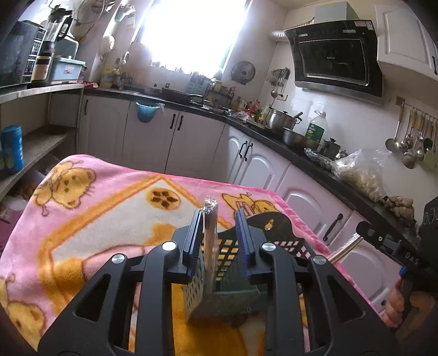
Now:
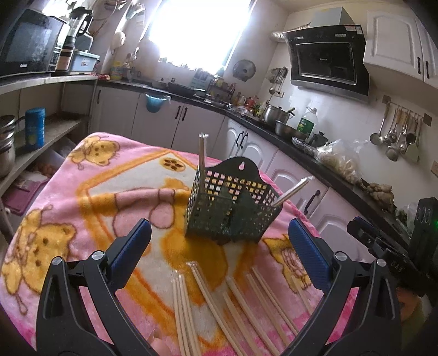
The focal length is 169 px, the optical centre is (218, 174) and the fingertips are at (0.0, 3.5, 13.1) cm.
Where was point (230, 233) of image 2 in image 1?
[250, 310]
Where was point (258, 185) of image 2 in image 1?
[287, 243]
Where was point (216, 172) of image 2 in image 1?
[230, 239]
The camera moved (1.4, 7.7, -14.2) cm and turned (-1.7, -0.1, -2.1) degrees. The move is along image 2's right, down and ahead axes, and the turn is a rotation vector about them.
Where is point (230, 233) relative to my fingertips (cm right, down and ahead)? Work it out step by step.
Match in image 1: (250, 310)
Lens distortion: too large to triangulate
Estimated depth ≈ 33.3 cm
Right of the camera ≈ 2.4 cm
Down from the camera ≈ 12.0 cm
From the fingertips = (right, down, depth) - fingertips = (2.4, 12.0, 33.3) - (0.0, 3.5, 13.1) = (2.4, 8.5, 20.2) cm
Between the fingers? no
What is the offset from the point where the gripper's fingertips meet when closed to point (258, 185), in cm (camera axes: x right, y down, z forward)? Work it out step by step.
Match in image 1: (287, 243)
Lens distortion: too large to triangulate
Estimated depth ≈ 37.3 cm
Right of the camera = (x - centre x) · depth / focal length = (258 - 218) · 37.3 / 169 = 8.8 cm
Down from the camera = (y - centre y) · depth / focal length = (185 - 174) · 37.3 / 169 = 2.4 cm
From the fingertips = (right, down, depth) - fingertips = (8.8, 2.4, 37.3) - (0.0, 3.5, 13.1) = (8.8, -1.1, 24.2) cm
Between the fingers? no
